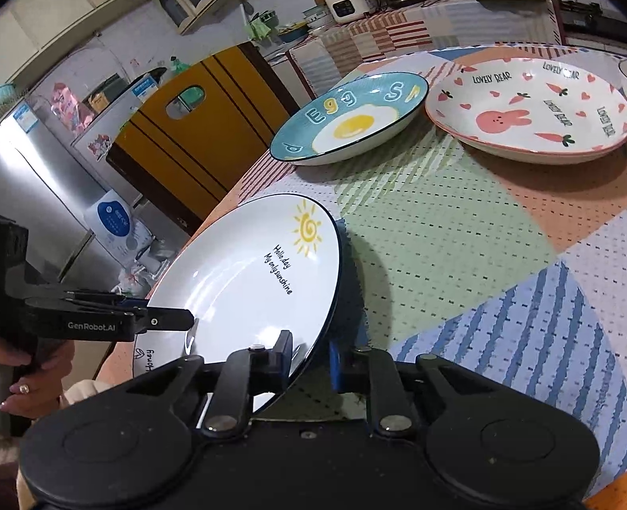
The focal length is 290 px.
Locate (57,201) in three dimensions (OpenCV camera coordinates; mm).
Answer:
(-1431, -331, 1187)

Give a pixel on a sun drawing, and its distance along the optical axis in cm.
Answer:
(308, 228), 20.6 cm

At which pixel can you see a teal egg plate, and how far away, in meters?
[348, 122], 0.344 meters

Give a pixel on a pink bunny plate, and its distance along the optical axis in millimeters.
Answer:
[527, 110], 200 millimeters

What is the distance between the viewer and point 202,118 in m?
0.56

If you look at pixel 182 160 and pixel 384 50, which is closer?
pixel 182 160

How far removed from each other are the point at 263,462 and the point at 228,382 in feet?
0.10

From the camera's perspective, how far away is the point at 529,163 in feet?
0.58

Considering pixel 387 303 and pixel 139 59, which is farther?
pixel 139 59

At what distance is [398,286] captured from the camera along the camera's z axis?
17.5cm

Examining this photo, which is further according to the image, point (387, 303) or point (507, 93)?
point (507, 93)

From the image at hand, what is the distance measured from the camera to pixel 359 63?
1238mm

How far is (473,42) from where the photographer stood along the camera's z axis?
2.702ft

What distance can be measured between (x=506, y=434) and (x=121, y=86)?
2457mm

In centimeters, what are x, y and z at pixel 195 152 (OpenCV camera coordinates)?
(-24.6, -21.9, 56.3)

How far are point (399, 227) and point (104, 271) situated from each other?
1709 mm

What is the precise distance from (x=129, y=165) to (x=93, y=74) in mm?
1991

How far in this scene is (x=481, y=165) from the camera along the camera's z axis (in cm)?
20.1

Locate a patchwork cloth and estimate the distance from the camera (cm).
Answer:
[471, 242], 16.6 cm

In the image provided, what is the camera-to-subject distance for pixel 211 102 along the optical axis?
0.56 meters

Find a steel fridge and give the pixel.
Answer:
(34, 174)

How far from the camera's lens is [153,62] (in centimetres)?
174.1
